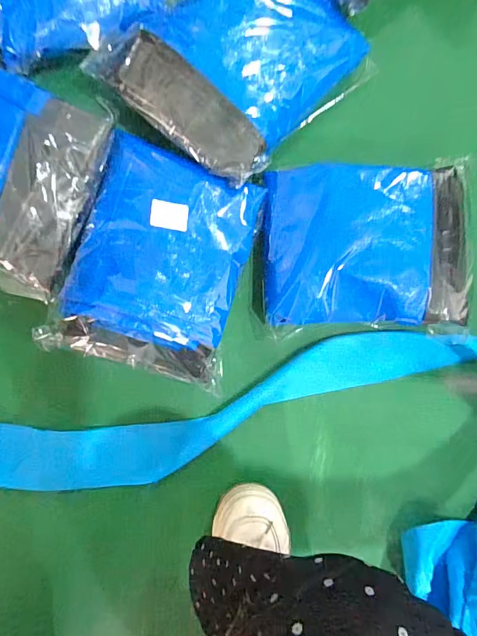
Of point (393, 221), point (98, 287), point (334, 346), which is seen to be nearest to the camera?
point (98, 287)

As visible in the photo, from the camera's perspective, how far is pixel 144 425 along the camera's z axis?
19.97 inches

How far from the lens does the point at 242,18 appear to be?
1.515ft

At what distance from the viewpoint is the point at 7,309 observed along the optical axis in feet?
1.598

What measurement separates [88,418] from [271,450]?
0.822 ft

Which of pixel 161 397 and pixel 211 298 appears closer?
pixel 211 298

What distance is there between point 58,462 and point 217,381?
236mm

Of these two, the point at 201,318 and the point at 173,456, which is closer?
the point at 201,318

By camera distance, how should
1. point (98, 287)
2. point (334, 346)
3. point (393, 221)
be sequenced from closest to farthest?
point (98, 287), point (393, 221), point (334, 346)

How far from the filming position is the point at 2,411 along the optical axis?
0.479 metres

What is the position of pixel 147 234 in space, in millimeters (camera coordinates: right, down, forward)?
(-98, -87, 425)

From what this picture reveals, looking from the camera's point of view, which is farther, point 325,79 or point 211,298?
point 325,79

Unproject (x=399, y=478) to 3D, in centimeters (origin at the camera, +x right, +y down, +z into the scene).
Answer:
(23.6, 23.8, 55.6)

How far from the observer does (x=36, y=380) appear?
1.597ft

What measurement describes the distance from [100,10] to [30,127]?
6.55 inches

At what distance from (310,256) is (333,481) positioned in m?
0.319

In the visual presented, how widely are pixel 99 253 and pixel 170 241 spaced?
0.252 feet

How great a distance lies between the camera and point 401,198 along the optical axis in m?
0.463

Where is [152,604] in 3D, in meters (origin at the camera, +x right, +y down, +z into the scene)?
(-0.120, 0.401, 0.511)

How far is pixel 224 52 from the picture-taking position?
461 millimetres

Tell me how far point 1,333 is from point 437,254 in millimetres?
544

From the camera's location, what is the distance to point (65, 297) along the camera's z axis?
42.0 centimetres

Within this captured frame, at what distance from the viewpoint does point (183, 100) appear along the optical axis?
440mm
